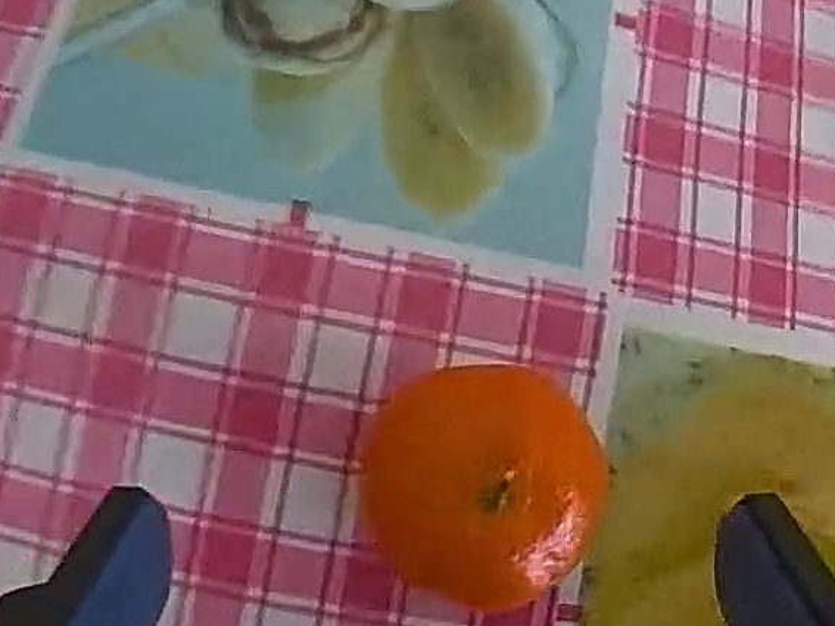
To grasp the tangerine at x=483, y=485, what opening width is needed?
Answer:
About 4.1 cm.
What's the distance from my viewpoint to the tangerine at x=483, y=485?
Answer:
Roughly 13.1 cm.
